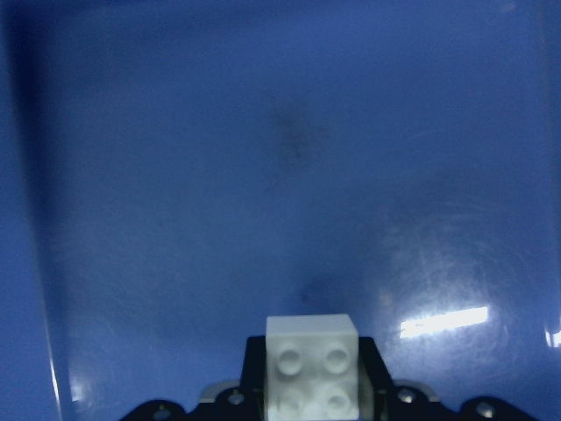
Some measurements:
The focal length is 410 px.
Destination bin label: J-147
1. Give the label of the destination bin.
The destination bin label is J-147.
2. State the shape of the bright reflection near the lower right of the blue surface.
It is a thin, slightly tilted strip.
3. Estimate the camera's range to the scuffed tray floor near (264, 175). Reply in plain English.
Looks like 0.166 meters.
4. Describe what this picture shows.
A gripper holds a pale toy-style brick with round studs above a blue surface that has scuffs and a bright light reflection.
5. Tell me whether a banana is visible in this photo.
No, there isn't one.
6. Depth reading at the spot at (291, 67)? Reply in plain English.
Close to 0.165 meters.
